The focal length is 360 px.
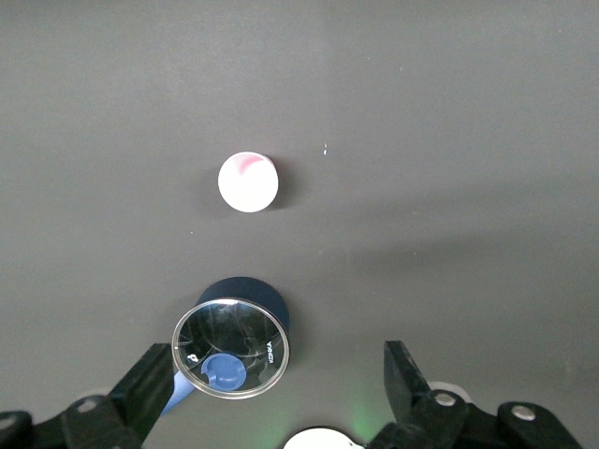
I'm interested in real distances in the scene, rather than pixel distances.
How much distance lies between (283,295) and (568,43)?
1.747 feet

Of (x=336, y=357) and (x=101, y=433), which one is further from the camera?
(x=336, y=357)

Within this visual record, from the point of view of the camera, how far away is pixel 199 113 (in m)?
0.510

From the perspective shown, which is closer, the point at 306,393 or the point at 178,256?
the point at 178,256

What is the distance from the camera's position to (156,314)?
23.88 inches

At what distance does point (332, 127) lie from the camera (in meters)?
0.512

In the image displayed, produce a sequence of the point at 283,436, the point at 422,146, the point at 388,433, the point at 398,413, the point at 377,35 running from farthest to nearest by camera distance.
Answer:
1. the point at 283,436
2. the point at 422,146
3. the point at 377,35
4. the point at 398,413
5. the point at 388,433

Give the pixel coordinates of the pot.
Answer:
(231, 348)

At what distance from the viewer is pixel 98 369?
641mm

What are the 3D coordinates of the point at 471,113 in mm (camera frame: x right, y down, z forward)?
(235, -160, 502)

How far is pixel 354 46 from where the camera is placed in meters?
0.480

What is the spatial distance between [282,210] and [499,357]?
0.451 metres

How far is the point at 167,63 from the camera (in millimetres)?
491

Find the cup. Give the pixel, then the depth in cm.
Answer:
[248, 181], 46.8 cm

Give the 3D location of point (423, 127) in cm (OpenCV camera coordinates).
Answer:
(17.0, -14.2, 51.0)

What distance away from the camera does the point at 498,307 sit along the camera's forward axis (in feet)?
1.937

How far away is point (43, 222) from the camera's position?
562mm

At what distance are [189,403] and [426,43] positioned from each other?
0.701 meters

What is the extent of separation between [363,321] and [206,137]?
1.250ft
